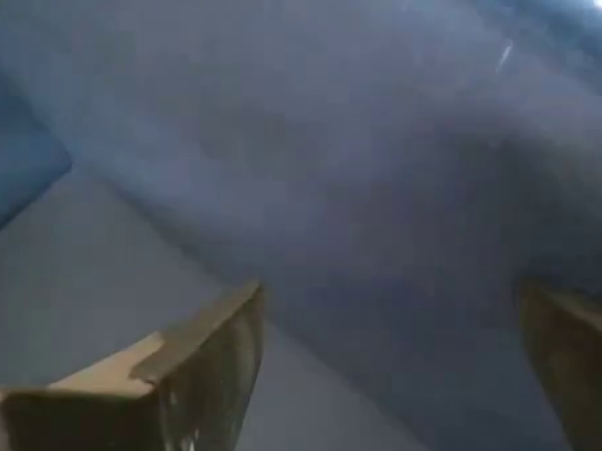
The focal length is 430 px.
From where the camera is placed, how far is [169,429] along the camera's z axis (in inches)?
2.48

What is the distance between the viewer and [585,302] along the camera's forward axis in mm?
80

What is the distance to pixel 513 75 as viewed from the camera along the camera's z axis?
69 mm

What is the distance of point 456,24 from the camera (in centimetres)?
7.0

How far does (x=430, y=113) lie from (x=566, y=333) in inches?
2.00

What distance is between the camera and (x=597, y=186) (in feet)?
0.23

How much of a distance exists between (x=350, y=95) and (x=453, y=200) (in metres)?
0.03

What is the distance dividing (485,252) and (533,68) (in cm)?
4.9

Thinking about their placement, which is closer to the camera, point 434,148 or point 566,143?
point 566,143

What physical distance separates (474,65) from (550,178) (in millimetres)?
26

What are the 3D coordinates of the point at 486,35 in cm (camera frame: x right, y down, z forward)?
(3.0, -3.1, 6.7)

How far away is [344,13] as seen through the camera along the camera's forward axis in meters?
0.08

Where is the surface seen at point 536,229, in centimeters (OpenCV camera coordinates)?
(5.0, 0.1, 8.7)

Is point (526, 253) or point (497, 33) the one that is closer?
point (497, 33)

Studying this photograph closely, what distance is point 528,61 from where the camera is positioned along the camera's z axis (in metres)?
0.07

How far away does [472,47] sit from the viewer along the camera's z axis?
70 millimetres

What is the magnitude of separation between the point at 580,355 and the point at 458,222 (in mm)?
39

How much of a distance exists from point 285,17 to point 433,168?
46mm

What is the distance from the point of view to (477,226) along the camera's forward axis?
9.8 cm

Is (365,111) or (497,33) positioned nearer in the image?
(497,33)

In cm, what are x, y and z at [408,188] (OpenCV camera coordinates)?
(2.7, -0.9, 10.5)
